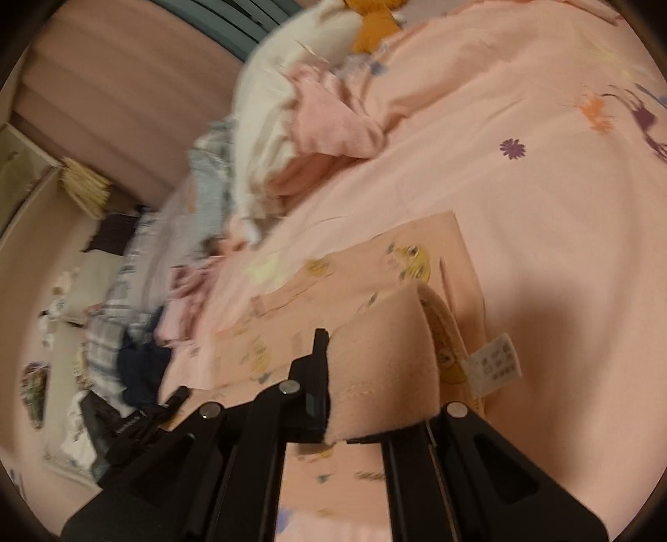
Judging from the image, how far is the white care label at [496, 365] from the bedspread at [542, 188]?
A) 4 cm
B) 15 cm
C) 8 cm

B

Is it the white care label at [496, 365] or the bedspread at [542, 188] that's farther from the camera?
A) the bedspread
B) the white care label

A

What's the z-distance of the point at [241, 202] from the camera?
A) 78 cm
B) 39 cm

B

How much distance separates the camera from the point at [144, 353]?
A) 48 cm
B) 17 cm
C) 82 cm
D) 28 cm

A

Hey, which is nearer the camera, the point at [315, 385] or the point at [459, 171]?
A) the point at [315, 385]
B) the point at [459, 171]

A

